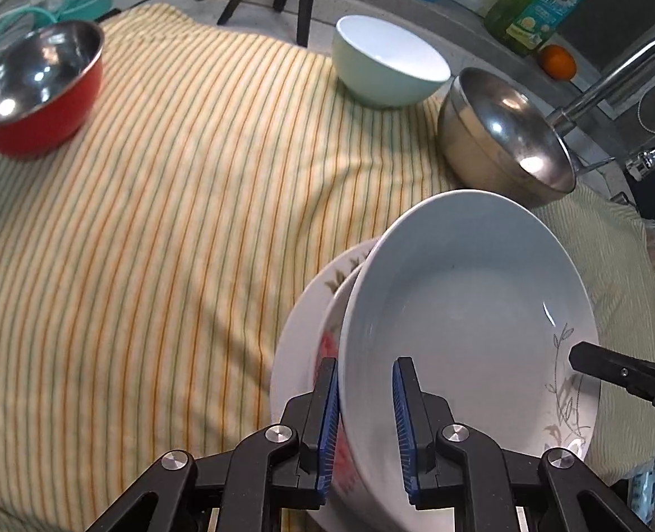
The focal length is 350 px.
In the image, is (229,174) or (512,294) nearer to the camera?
(512,294)

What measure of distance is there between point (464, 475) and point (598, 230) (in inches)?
18.74

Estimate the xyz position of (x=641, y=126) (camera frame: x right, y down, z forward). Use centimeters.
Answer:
(66.3, -31.8, 46.4)

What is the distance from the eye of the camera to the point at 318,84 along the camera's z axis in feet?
0.92

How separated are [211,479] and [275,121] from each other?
0.778 feet

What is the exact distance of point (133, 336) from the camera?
0.525 ft

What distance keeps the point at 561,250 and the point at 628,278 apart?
355 millimetres

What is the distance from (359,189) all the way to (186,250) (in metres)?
0.12

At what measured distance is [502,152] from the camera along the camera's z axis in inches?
8.37

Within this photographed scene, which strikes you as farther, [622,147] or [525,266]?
[622,147]

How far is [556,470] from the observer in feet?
0.18

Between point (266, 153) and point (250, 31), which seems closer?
point (266, 153)

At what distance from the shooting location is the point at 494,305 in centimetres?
18.2

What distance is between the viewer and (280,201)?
21.6cm

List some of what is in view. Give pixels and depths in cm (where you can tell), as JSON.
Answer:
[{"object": "striped cloth", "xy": [149, 243], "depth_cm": 18.2}, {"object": "flowered plate", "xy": [312, 321]}, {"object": "tap", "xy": [621, 74], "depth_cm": 24.6}, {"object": "pale green bowl", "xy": [387, 62]}, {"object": "large steel bowl", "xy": [506, 136], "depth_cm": 29.4}, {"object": "small red bowl", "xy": [38, 86]}]

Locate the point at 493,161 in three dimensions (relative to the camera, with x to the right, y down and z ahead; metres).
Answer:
(0.119, -0.078, 0.223)

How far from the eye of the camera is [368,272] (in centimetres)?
12.6

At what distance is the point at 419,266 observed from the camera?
0.533 ft
